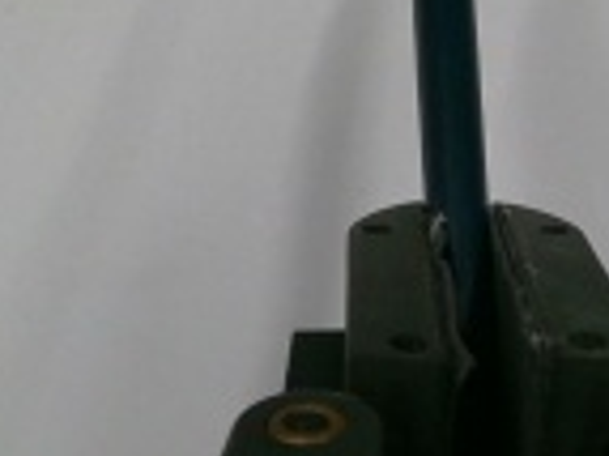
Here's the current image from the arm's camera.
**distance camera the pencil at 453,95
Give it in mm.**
Approximately 99 mm.

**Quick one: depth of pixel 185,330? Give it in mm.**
Its depth is about 173 mm.

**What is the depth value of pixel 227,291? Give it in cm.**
Maybe 17.6 cm.

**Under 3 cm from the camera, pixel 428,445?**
No

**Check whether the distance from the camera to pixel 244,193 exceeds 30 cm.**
No

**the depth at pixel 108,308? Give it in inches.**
That's 7.0 in.

